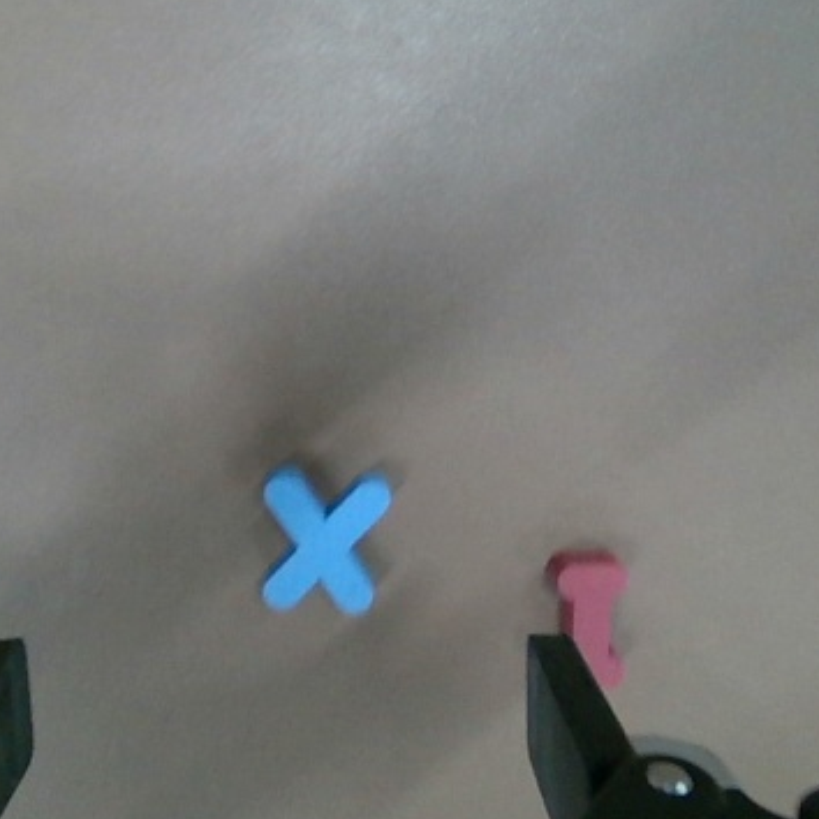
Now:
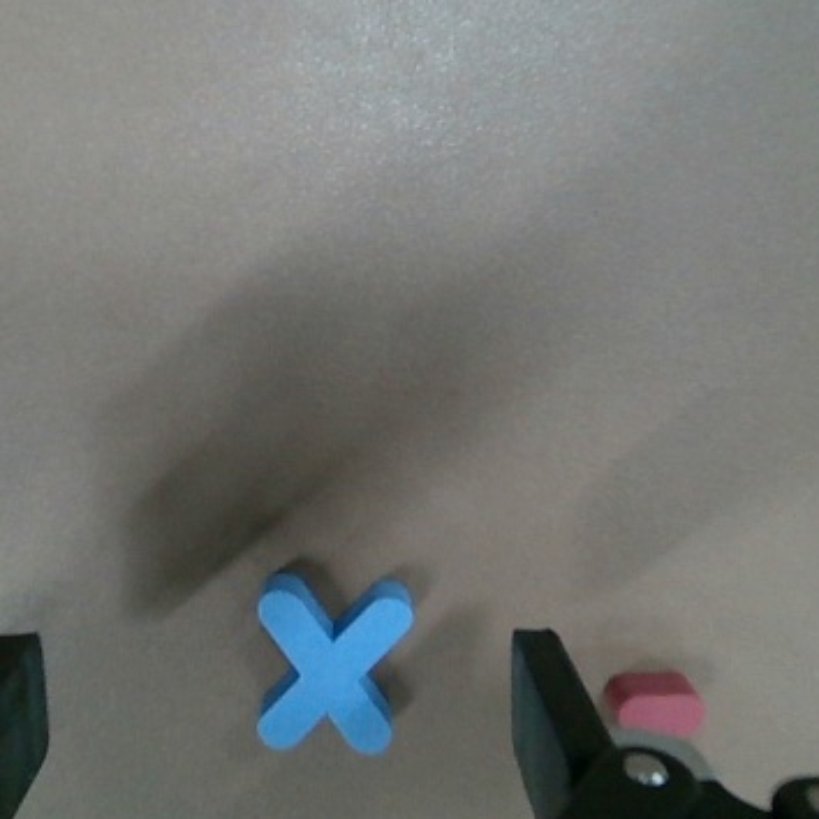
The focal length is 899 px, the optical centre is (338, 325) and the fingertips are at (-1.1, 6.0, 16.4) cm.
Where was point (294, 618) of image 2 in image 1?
[293, 501]
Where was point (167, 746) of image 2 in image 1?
[186, 610]
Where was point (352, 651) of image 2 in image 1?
[341, 527]
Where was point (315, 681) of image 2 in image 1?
[310, 552]
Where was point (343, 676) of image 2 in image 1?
[333, 548]
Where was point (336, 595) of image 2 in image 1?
[328, 482]
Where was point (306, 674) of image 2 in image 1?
[303, 547]
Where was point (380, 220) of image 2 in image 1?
[366, 175]
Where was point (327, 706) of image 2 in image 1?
[320, 573]
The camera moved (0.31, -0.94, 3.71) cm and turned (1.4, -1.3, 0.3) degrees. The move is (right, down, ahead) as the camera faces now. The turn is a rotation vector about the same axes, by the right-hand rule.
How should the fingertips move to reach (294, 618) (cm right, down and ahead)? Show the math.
In image 1: (293, 501)
Lens distortion: small
With the camera's turn undone = (293, 501) rotated by (-1.4, 1.3, -0.3) degrees = (314, 524)
Disparity in y = 524 - 618 = -94 px
Pixels from centre = 524 - 325 = 199 px
Depth = (focal length * move down - pixels from centre * move ahead) / disparity = (899 * (-0.94) - 199 * 3.71) / (-94) = (-845.06 - 738.29) / (-94) = -1583.35 / (-94) = 16.8 cm
Right of the camera = (x - centre x) * depth / focal length = (294 - 338) * 16.8 / 899 = -0.8 cm
Down from the camera = (y - centre y) * depth / focal length = (618 - 325) * 16.8 / 899 = 5.5 cm
From the fingertips = (right, down, depth) - fingertips = (-0.8, 5.5, 16.8) - (-1.1, 6.0, 16.4) = (0.3, -0.5, 0.4) cm
Between the fingers? yes
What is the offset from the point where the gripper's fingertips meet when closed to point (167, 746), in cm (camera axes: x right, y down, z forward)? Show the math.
In image 1: (186, 610)
Lens distortion: small
With the camera's turn undone = (186, 610) rotated by (-1.4, 1.3, -0.3) degrees = (207, 634)
Disparity in y = 634 - 746 = -112 px
Pixels from centre = 634 - 325 = 309 px
Depth = (focal length * move down - pixels from centre * move ahead) / disparity = (899 * (-0.94) - 309 * 3.71) / (-112) = (-845.06 - 1146.39) / (-112) = -1991.45 / (-112) = 17.8 cm
Right of the camera = (x - centre x) * depth / focal length = (167 - 338) * 17.8 / 899 = -3.4 cm
Down from the camera = (y - centre y) * depth / focal length = (746 - 325) * 17.8 / 899 = 8.3 cm
From the fingertips = (right, down, depth) - fingertips = (-3.4, 8.3, 17.8) - (-1.1, 6.0, 16.4) = (-2.3, 2.3, 1.4) cm
Between the fingers? no
